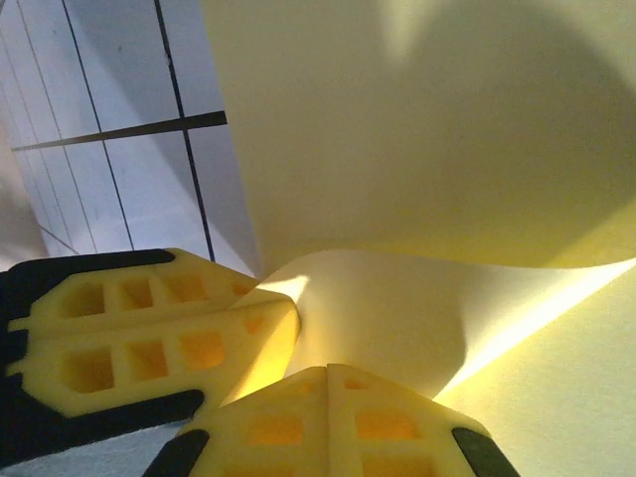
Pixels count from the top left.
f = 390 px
By how much does the camera's distance to pixel (115, 133) exceed its distance to pixel (460, 139) in cm? Answer in a sentence. The depth offset of pixel (115, 133) relative to pixel (460, 139) is 12.4 centimeters.
By how much does the camera's distance to pixel (363, 345) exceed its distance to pixel (588, 147) in cm? Answer in a sentence. The depth offset of pixel (363, 345) relative to pixel (588, 147) is 4.4 centimeters.
By how much does the camera's distance to pixel (311, 315) exceed its distance to pixel (537, 436) in cm? Answer in a sentence. The depth offset of pixel (311, 315) relative to pixel (537, 436) is 3.8 centimeters.
How far into the scene is pixel (291, 120), counting from the camera in cm? Answer in a sentence. Along the camera's viewing axis, pixel (291, 120) is 9.3 centimeters out.
How far are pixel (115, 133) and pixel (588, 147) from each other in cm? Answer in a sentence. Measured point to point, pixel (115, 133) and pixel (588, 147) are 19.5 centimeters apart.
